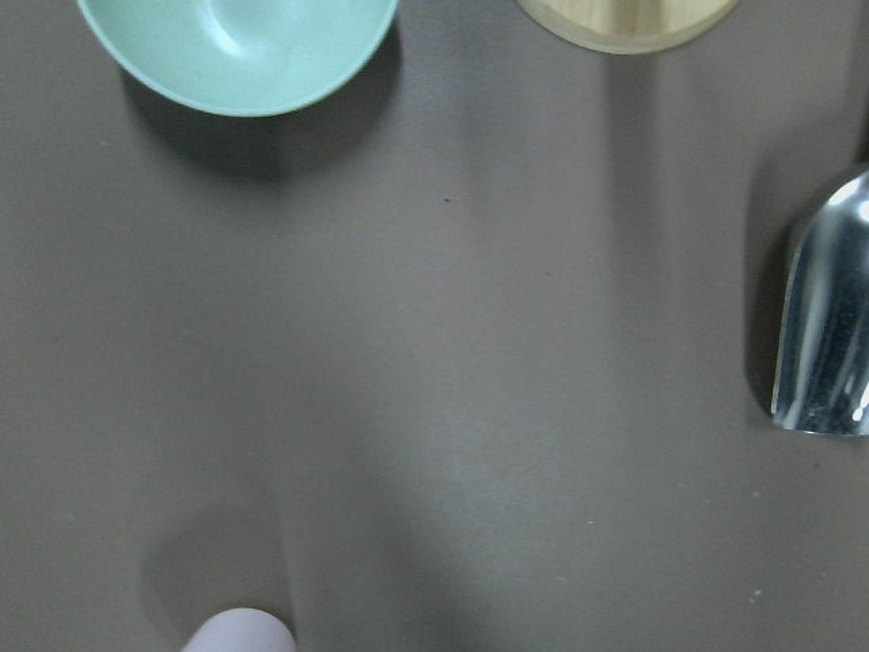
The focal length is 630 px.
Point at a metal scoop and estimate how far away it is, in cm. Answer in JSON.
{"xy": [822, 370], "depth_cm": 32.3}
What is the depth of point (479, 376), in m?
0.333
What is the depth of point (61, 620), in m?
0.339
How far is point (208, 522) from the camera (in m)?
0.337
